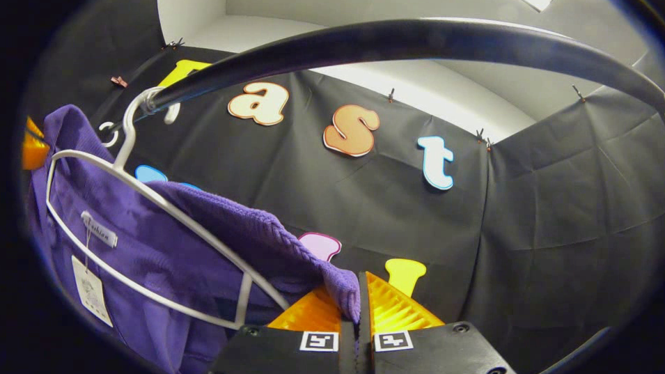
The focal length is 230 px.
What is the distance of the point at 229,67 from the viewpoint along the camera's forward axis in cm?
7.4

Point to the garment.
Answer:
(157, 255)

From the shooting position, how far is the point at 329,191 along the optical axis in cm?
71.9

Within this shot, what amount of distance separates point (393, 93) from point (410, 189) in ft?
1.798

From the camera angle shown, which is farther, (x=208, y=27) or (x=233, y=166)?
(x=208, y=27)

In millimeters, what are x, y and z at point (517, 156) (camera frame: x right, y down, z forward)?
(894, -149, 804)

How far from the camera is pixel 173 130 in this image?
63.6cm

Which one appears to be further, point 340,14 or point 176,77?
point 340,14

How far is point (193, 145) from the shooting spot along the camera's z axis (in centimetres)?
64.8

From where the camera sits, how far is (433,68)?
60.21 inches

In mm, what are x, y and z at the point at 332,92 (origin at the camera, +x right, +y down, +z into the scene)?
(-6, -445, 856)

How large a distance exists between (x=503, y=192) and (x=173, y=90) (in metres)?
1.146

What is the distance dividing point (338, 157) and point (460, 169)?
576 mm

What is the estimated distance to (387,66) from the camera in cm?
138.8

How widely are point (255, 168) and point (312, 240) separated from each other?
30.6cm

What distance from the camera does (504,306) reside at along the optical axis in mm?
544

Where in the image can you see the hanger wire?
[115,178]

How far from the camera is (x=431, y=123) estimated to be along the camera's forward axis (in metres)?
0.946

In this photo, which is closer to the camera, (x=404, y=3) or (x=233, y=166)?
(x=233, y=166)
